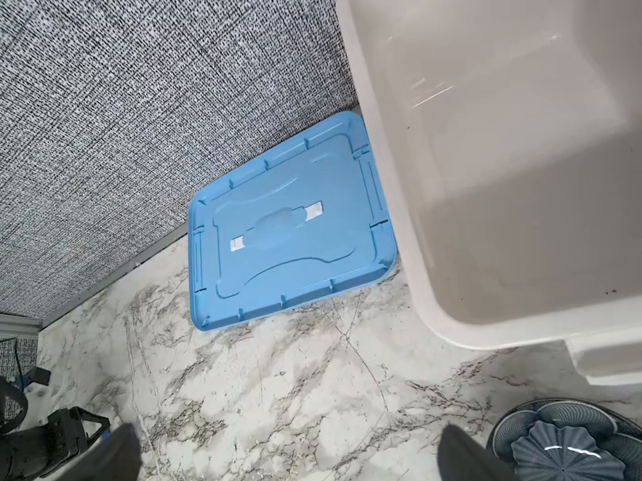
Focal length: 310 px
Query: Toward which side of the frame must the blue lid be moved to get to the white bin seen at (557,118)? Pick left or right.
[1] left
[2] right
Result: [2] right
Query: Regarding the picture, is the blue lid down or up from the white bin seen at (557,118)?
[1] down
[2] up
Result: [1] down
